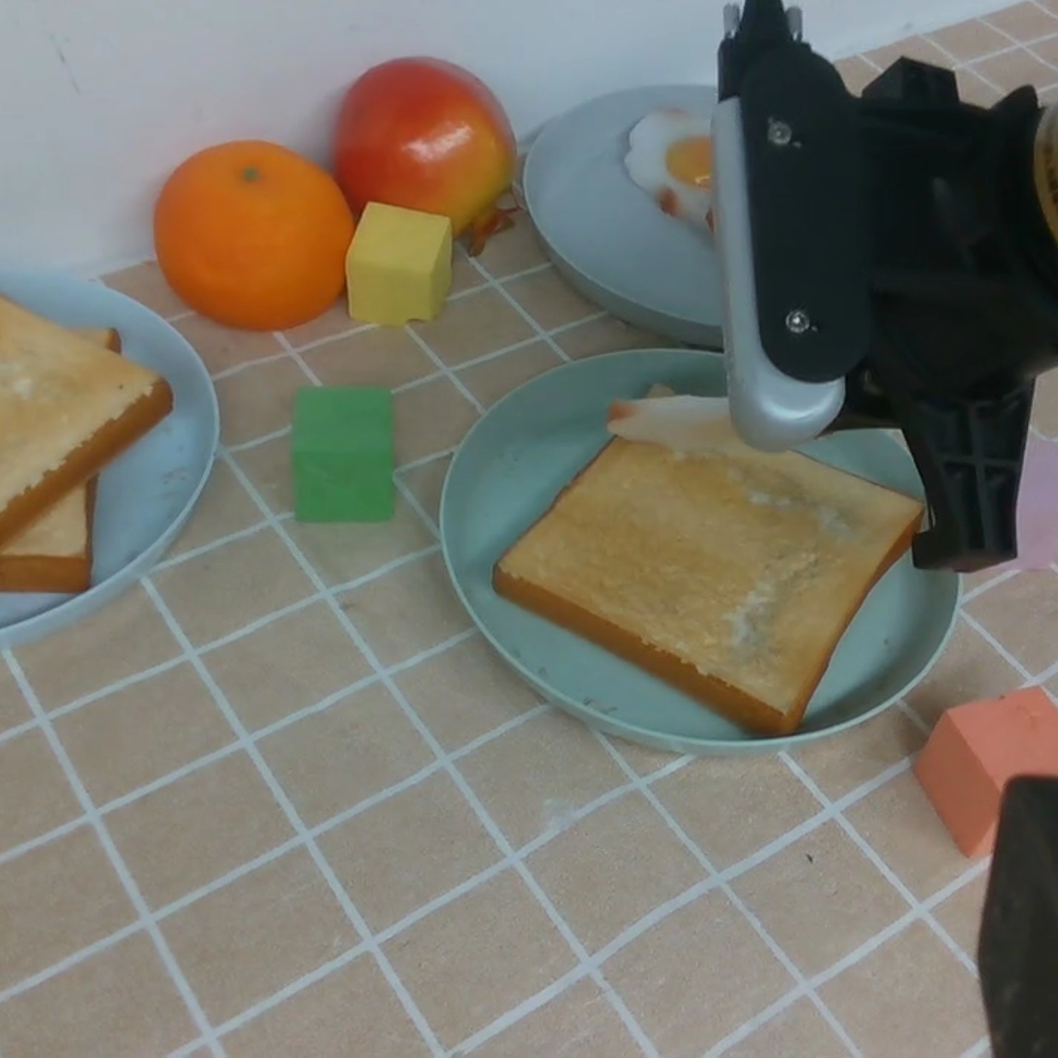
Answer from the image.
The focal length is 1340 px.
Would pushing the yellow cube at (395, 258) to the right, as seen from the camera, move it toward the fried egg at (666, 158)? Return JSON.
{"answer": "yes"}

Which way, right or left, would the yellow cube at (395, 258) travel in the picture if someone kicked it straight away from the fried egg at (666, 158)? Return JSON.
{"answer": "left"}

